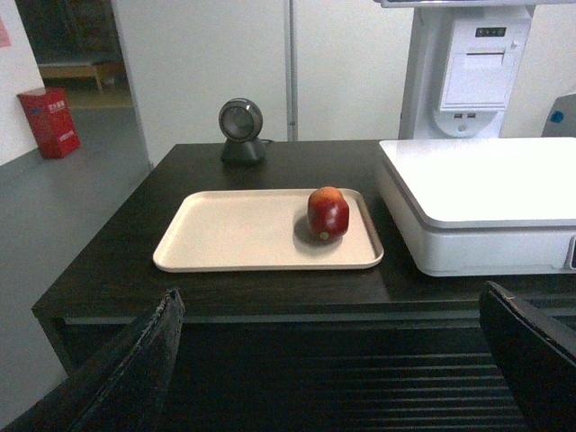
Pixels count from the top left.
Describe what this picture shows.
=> A robot gripper's dark fingers frame a dark table holding a cream board with a round red object on it, beside a large white box-like object and a small dark round device on a stand.
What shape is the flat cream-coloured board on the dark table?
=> It is a rectangle with rounded corners.
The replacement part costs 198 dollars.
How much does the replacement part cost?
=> 198 dollars
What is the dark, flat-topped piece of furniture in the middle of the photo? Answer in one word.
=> Table
How far does the camera sit from the fruit seen at (x=327, y=213)?
=> 480mm
The fruit seen at (x=327, y=213) from the spot at (x=149, y=179), distance?
=> 410mm
